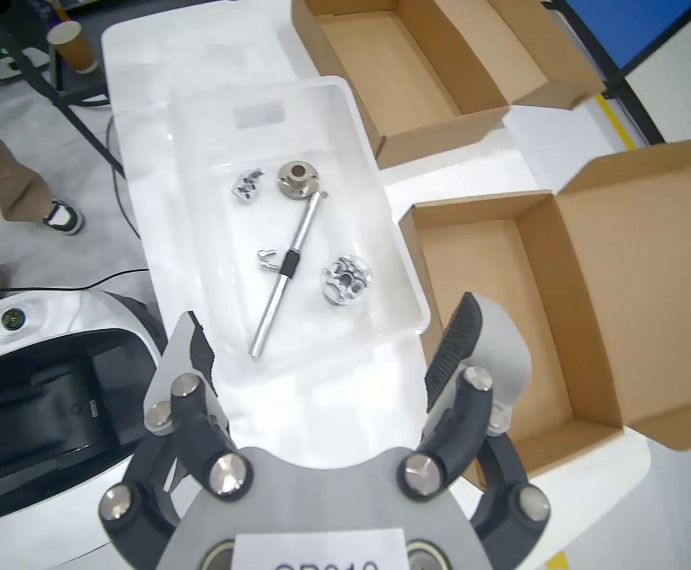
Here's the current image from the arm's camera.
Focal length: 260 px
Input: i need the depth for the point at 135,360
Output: 0.614 m
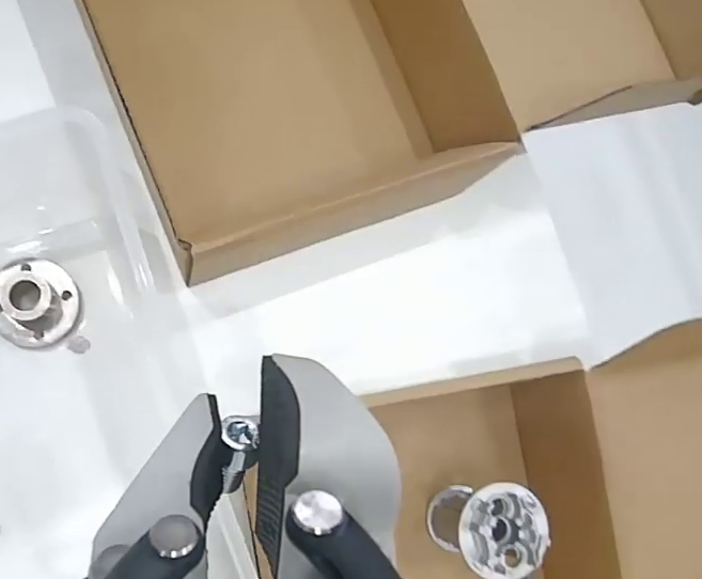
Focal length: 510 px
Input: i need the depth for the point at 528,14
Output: 0.411 m
